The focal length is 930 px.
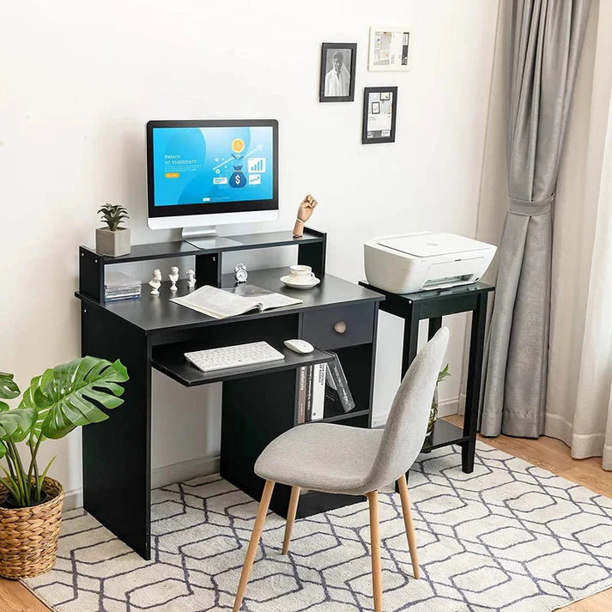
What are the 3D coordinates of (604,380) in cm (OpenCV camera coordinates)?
(118, 29, 368)

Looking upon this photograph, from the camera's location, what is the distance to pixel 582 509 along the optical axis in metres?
3.29

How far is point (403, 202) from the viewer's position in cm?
372

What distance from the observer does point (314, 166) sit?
344 centimetres

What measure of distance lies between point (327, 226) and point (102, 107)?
100 cm

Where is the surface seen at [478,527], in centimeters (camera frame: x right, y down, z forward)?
(58, 74, 312)

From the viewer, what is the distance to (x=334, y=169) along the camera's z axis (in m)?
3.49

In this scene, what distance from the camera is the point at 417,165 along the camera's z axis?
3711mm

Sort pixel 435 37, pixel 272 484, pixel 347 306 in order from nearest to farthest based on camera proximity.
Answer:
pixel 272 484, pixel 347 306, pixel 435 37

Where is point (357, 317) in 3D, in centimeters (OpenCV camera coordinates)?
(17, 4, 310)

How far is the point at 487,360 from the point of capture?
394 cm

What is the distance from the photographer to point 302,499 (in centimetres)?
312

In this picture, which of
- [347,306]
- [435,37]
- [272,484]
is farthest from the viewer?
[435,37]

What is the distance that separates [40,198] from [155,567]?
46.3 inches

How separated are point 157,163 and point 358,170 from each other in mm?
906

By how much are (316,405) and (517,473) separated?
37.3 inches

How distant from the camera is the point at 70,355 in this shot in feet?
10.00

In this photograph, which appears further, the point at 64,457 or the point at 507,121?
the point at 507,121

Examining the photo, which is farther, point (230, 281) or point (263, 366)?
point (230, 281)

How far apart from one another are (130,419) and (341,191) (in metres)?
1.24

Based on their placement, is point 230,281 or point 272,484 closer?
point 272,484

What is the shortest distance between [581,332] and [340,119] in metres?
1.32

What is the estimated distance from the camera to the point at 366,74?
11.4 ft
